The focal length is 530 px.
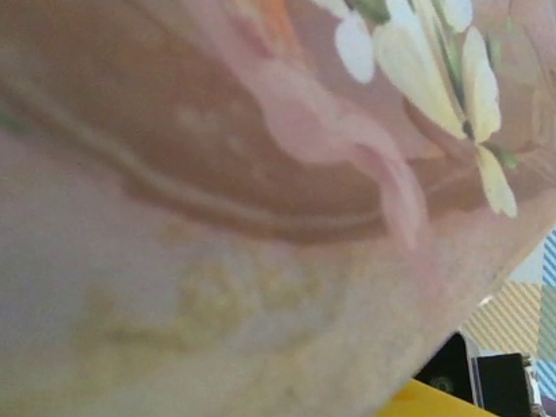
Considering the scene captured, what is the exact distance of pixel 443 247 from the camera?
75 millimetres

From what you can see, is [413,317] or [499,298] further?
[499,298]

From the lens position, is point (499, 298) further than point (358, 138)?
Yes

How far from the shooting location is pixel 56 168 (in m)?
0.045

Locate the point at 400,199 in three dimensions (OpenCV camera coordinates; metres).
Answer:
(0.016, -0.001, 0.070)

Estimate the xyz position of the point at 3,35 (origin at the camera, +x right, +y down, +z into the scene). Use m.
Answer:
(-0.022, -0.014, 0.044)

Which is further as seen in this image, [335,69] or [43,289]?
[335,69]

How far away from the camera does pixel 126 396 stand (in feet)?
0.150

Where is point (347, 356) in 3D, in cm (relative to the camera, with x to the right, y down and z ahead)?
(0.8, 1.7, 6.0)

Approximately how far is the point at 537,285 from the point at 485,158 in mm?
591

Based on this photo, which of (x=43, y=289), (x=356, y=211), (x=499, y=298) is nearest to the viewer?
(x=43, y=289)

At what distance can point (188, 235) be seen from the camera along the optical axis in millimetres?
51

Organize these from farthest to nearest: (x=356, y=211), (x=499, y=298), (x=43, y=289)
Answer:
1. (x=499, y=298)
2. (x=356, y=211)
3. (x=43, y=289)

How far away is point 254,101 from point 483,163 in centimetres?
4.7

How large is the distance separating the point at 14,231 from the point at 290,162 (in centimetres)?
2.8

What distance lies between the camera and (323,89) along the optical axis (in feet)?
0.205

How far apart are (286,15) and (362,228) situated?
0.088 ft

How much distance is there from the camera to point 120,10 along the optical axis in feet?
0.162

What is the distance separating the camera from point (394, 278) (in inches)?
2.64

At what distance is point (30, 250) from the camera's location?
1.71 inches

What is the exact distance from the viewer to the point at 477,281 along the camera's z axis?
3.11 inches
